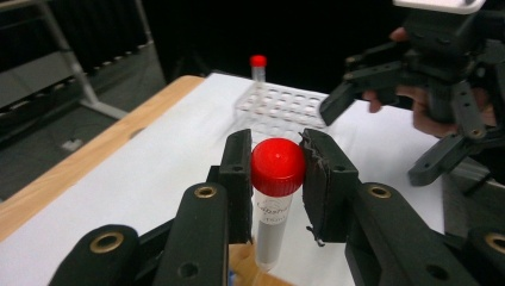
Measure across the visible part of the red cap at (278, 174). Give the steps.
Real size ≈ 2.2 cm
Edges: (278, 138), (278, 196)
Apparent size = 196 - 138 = 58 px
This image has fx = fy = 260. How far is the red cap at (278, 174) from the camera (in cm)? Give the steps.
Distance from the camera = focal length * real size / apparent size = 260 * 2.2 / 58 = 9.9 cm
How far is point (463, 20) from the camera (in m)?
0.171
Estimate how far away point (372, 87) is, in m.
0.232
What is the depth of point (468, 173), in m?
1.157
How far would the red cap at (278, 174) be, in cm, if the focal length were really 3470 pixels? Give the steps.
Distance from the camera = focal length * real size / apparent size = 3470 * 2.2 / 58 = 131.6 cm
